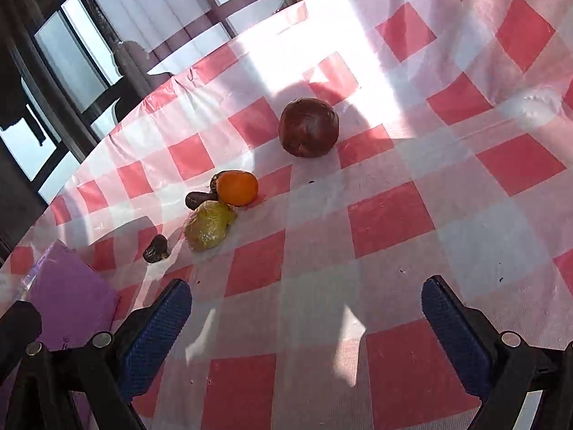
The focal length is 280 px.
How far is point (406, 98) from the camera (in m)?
0.285
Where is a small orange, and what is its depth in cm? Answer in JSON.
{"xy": [236, 185], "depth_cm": 28.7}
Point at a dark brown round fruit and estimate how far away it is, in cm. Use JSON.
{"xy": [310, 124], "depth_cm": 27.6}
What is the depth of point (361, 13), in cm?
27.0
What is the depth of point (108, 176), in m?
0.371
